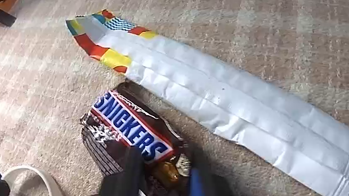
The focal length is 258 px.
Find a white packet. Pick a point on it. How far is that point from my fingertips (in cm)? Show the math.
Where the fingertips would meet: pixel (162, 156), depth ≈ 12.9 cm
White packet: pixel (241, 113), depth ≈ 11.5 cm
Ahead = object depth - fingertip depth = 11.5 - 12.9 = -1.4 cm
Right of the fingertips ≈ 3.7 cm
Down from the fingertips ≈ -2.4 cm
Total distance = √(ahead² + right² + down²) = √((-1.4)² + 3.7² + (-2.4)²) = 4.6 cm
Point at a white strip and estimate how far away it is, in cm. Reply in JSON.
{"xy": [41, 184], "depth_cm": 15.4}
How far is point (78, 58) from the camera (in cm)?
19.5
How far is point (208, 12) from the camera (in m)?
0.170
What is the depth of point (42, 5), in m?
0.265
